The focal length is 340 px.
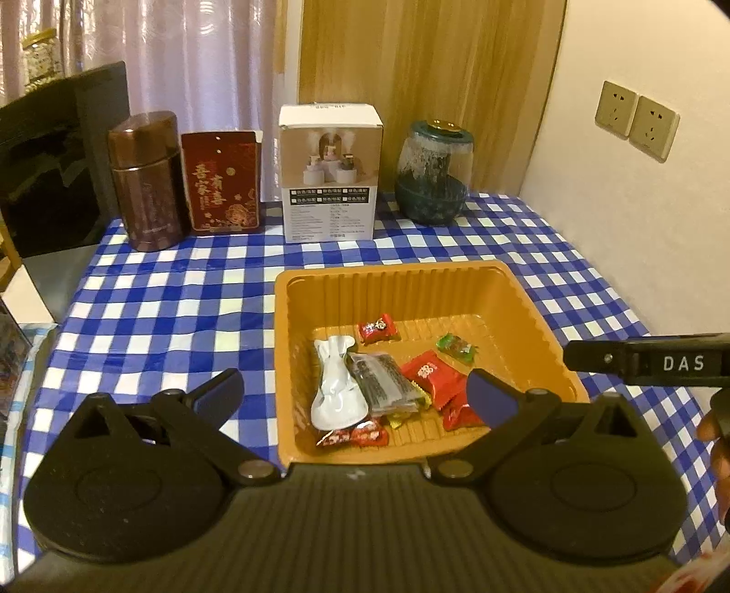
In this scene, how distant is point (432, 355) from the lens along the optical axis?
0.340 meters

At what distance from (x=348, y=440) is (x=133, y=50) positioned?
57.80 inches

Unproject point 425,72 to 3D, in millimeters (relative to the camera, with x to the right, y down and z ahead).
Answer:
(118, -368, 487)

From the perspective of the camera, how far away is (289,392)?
0.248m

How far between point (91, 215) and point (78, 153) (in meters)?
0.170

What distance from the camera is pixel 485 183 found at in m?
0.676

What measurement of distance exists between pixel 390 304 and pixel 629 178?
0.476m

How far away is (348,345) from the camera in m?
0.348

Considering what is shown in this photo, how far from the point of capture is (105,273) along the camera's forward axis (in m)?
0.404

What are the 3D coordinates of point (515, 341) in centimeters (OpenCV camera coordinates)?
(17.9, 5.9, 35.1)

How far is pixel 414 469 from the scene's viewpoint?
0.197 ft

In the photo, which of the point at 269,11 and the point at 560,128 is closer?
the point at 560,128

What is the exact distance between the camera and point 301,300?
14.17 inches

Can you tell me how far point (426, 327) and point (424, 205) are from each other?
22.6 centimetres

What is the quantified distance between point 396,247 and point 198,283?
28.9 centimetres

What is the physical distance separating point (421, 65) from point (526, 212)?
378 mm

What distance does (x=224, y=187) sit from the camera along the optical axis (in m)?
0.445

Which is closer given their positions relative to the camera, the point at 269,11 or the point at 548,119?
the point at 548,119

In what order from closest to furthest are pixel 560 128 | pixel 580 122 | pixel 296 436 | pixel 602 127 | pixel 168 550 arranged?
pixel 168 550
pixel 296 436
pixel 602 127
pixel 580 122
pixel 560 128

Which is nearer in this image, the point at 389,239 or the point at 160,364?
the point at 160,364

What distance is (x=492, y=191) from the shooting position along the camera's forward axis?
0.694m

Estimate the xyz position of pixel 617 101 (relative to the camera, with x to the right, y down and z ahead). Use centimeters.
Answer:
(45.5, -32.6, 39.1)

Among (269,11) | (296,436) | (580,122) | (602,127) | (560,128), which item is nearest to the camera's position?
(296,436)
